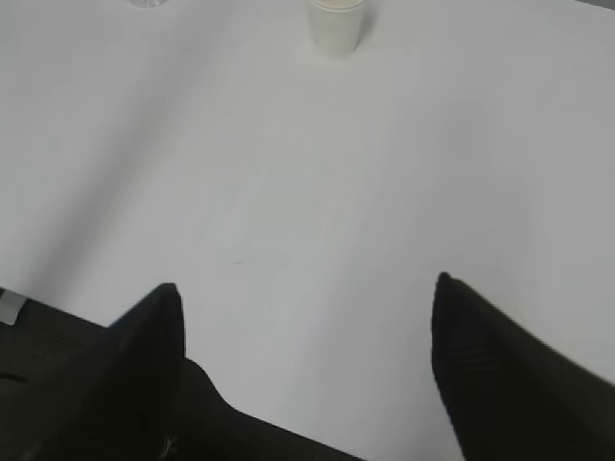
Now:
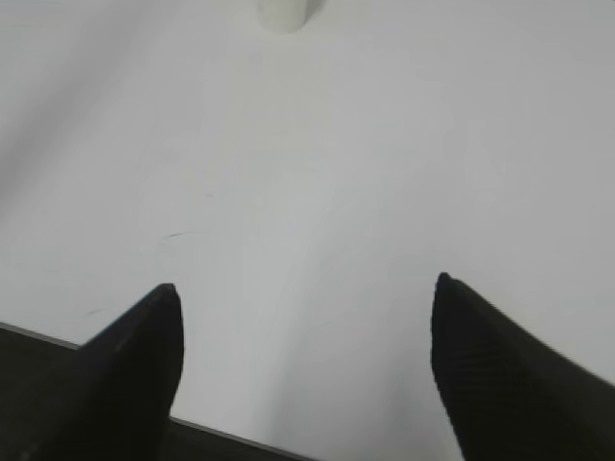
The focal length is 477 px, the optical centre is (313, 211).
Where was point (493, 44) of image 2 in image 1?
[535, 82]
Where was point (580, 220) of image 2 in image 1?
[584, 279]
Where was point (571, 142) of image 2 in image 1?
[592, 198]
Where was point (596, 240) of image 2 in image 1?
[596, 299]
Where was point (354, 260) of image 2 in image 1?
[384, 307]
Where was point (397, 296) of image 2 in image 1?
[416, 342]
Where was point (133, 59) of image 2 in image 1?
[202, 96]
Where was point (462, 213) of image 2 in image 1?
[480, 267]
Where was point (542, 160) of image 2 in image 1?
[561, 216]
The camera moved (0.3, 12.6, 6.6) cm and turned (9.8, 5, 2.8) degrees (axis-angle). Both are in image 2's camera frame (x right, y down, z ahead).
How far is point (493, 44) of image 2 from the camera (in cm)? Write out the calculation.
In image 1: (535, 82)
Lens distortion: small
With the camera's turn undone = (535, 82) rotated by (-9.8, -5, -2.8) degrees = (476, 160)
Shift in y = 160 − 44 = 116 px
Pixels from centre = 160 − 211 = -51 px
Depth = (focal length × move down − pixels from centre × move ahead) ÷ shift = (477 × 12.6 − (-51) × 6.6) ÷ 116 = (6010.2 − (-336.6)) ÷ 116 = 6346.8 ÷ 116 = 54.7 cm
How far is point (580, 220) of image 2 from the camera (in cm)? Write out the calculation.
In image 1: (584, 279)
Lens distortion: small
With the camera's turn undone = (584, 279) rotated by (-9.8, -5, -2.8) degrees = (545, 348)
Shift in y = 348 − 220 = 128 px
Pixels from centre = 348 − 211 = 137 px
Depth = (focal length × move down − pixels from centre × move ahead) ÷ shift = (477 × 12.6 − 137 × 6.6) ÷ 128 = (6010.2 − 904.2) ÷ 128 = 5106 ÷ 128 = 39.9 cm
